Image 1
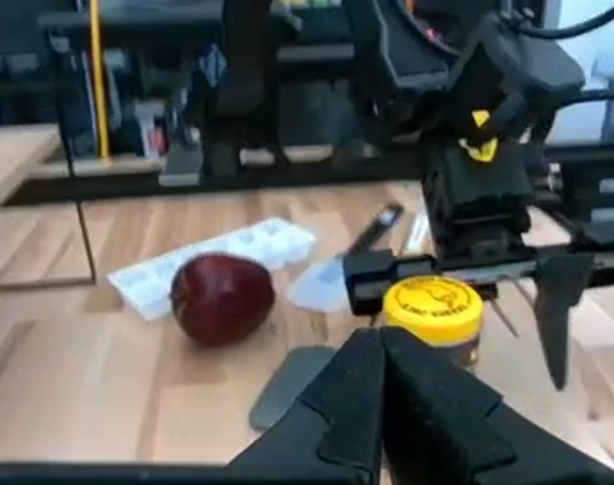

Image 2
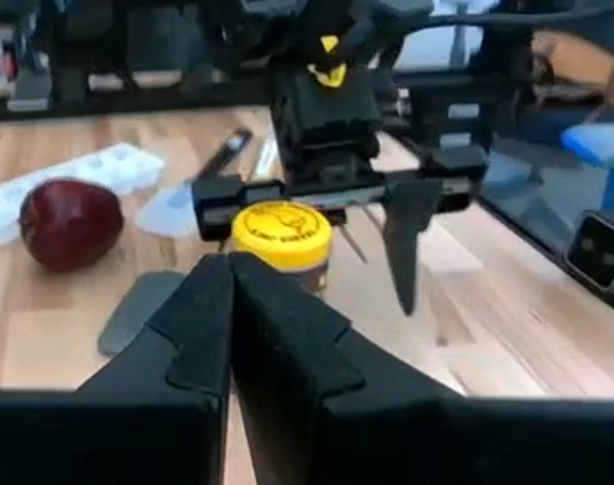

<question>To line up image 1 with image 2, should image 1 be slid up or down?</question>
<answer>up</answer>
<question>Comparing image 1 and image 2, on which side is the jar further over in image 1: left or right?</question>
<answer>right</answer>
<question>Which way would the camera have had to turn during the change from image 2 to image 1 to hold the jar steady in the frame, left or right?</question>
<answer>right</answer>
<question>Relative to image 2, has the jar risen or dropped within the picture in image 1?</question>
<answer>dropped</answer>
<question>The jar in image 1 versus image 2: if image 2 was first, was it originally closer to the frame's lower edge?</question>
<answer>no</answer>
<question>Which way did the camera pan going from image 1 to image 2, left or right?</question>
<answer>right</answer>
